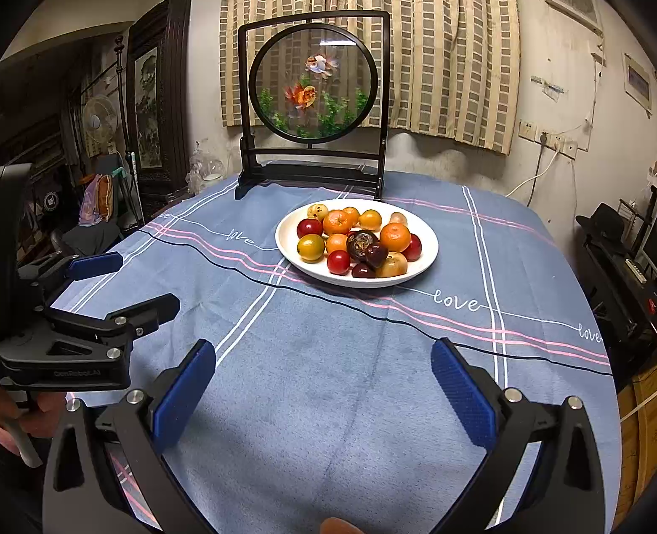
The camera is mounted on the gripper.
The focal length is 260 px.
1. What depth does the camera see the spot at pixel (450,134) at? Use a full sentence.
Measured from the camera, the spot at pixel (450,134) is 91.5 cm away.
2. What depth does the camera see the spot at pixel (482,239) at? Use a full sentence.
Measured from the camera, the spot at pixel (482,239) is 42.6 cm away.
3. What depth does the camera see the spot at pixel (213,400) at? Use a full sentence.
Measured from the camera, the spot at pixel (213,400) is 21.3 cm away.
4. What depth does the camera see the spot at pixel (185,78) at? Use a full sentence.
Measured from the camera, the spot at pixel (185,78) is 113.7 cm away.
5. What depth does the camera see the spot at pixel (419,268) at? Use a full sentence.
Measured from the camera, the spot at pixel (419,268) is 35.5 cm away.
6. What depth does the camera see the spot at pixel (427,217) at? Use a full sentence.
Measured from the camera, the spot at pixel (427,217) is 49.6 cm away.
